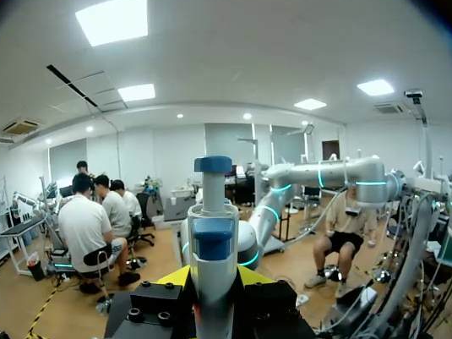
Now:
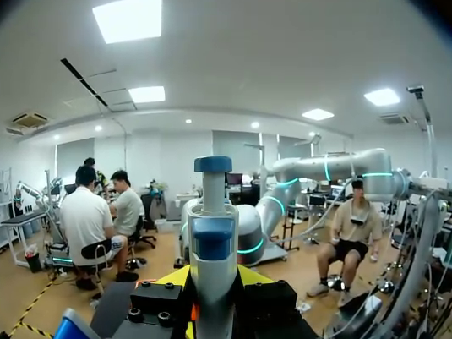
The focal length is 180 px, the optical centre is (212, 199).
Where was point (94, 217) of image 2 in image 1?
[92, 224]
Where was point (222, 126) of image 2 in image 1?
[214, 119]
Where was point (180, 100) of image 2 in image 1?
[171, 96]
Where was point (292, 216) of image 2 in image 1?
[288, 206]
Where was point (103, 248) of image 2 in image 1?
[104, 254]
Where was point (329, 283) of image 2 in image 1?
[326, 274]
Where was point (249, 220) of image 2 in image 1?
[245, 237]
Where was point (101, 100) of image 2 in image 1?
[91, 101]
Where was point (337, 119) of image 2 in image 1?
[330, 108]
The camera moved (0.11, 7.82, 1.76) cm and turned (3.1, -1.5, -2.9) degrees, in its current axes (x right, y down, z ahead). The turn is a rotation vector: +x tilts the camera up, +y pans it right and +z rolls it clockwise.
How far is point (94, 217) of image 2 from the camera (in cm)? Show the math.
In image 1: (92, 224)
Lens distortion: too large to triangulate
Estimated depth ≈ 121.9 cm
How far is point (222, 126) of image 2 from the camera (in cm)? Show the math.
In image 1: (214, 119)
Lens distortion: too large to triangulate
Estimated depth ≈ 490.7 cm
